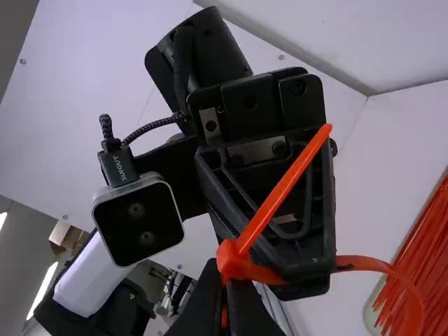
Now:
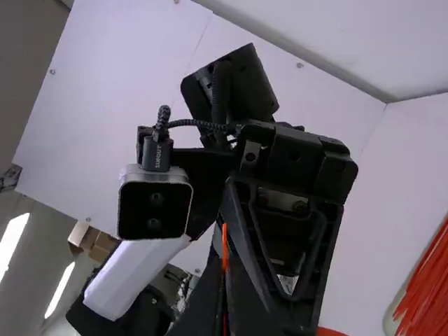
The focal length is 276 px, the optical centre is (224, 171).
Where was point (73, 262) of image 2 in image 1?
[56, 262]
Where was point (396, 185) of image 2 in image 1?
[377, 177]
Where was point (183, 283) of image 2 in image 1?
[168, 280]
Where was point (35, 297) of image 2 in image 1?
[15, 300]
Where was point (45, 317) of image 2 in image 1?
[27, 319]
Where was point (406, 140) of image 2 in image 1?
[386, 132]
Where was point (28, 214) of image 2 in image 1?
[5, 214]
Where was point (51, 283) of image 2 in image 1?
[32, 284]
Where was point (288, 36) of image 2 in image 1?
[270, 28]
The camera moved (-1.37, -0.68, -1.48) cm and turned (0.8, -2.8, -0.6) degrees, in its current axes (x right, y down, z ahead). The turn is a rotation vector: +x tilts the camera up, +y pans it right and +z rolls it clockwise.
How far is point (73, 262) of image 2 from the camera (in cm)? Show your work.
Match in image 1: (56, 262)
Lens distortion: small
With the camera's turn undone = (56, 262) rotated by (-0.8, 2.8, 0.6) degrees = (72, 262)
Disparity in x = 72 - 73 = -1 px, too small to triangulate
Depth: about 375.4 cm
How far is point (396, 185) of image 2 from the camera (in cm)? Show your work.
Match in image 1: (377, 177)
Lens distortion: small
With the camera's turn undone = (377, 177) rotated by (-0.8, 2.8, 0.6) degrees = (395, 183)
Disparity in y = 183 - 185 = -2 px, too small to triangulate
Depth: about 63.8 cm
